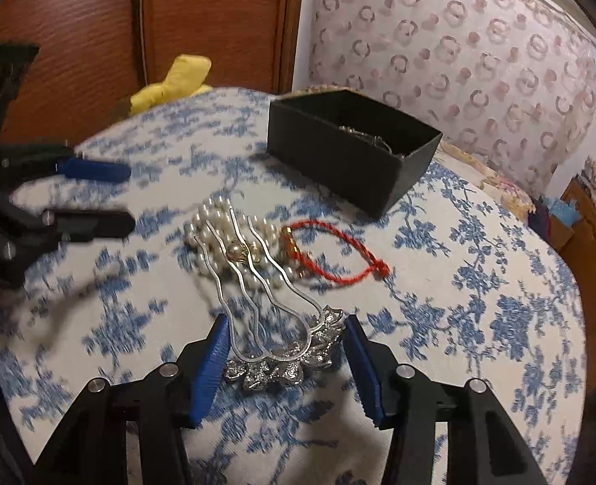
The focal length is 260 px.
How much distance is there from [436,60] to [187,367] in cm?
212.2

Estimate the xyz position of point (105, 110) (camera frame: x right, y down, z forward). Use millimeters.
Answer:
(-621, -448, 580)

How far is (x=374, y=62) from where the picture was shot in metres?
1.59

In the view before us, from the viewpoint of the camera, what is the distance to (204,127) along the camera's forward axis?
0.28m

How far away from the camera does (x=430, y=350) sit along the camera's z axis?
12.9 centimetres

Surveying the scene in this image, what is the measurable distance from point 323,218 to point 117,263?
153mm

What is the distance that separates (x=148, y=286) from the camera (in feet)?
0.45

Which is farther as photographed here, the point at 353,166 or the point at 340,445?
the point at 353,166

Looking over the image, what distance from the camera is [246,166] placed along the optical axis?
0.748ft

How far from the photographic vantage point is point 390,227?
0.20m

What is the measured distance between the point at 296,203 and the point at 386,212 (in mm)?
75

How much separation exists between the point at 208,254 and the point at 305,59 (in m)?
2.36

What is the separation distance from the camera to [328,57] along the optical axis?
5.769ft

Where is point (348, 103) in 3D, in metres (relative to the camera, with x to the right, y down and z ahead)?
(0.063, -0.170, 0.277)

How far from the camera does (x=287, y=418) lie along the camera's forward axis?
9.9cm

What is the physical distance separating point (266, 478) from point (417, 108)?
2.16 m

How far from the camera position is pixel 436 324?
14.1 centimetres

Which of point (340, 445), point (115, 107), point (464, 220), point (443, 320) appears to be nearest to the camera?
point (340, 445)

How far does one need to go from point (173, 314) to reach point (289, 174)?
0.15 metres

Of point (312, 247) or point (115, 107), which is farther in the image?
point (115, 107)

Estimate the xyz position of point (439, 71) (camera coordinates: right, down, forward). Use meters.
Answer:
(1.041, -1.253, 1.350)

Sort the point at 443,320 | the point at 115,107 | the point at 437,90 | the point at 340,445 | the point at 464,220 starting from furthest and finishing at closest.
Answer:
the point at 437,90 > the point at 115,107 > the point at 464,220 > the point at 443,320 > the point at 340,445

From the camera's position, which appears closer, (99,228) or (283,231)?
(99,228)
